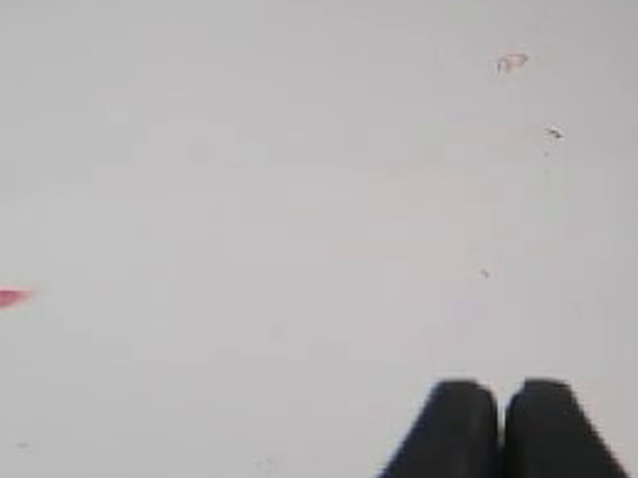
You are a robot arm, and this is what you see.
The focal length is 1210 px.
1. I'd like the distance from the camera to the surface at [400, 186].
Options: 48.3 cm | 219.8 cm | 103.1 cm | 22.7 cm
48.3 cm
2. how far the surface at [373, 390] from the surface at [257, 205]
Options: 11.9 cm | 21.9 cm
11.9 cm
3. Give the depth of the surface at [112, 360] relative to the camera.
Options: 87.4 cm | 60.4 cm | 28.9 cm | 41.8 cm
41.8 cm
4. what's the gap in depth from the surface at [338, 412] to the surface at [257, 205]
Options: 16.2 cm | 9.9 cm
9.9 cm
5. 93 cm: is the surface at [383, 368] farther than that from the camera?
Options: Yes | No
No
6. Which object has the greater depth, the surface at [447, 166] or the surface at [373, 390]?
Options: the surface at [447, 166] | the surface at [373, 390]
the surface at [447, 166]
7. Measure the straight-line distance from the surface at [400, 186] to the surface at [338, 412].
Options: 7.3 cm | 12.7 cm
12.7 cm
